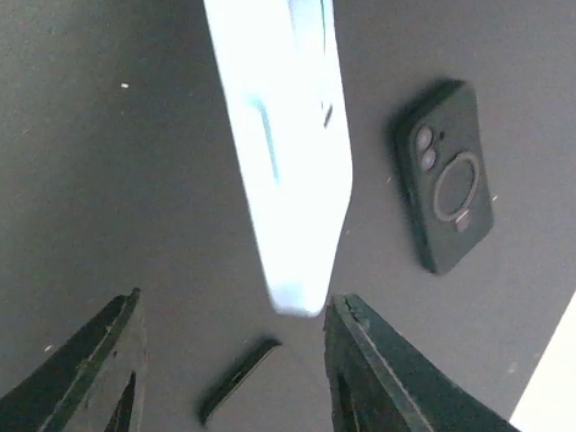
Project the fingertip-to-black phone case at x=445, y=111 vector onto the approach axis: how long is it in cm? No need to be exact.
23
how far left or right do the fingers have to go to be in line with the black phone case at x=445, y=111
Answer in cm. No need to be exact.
right 14
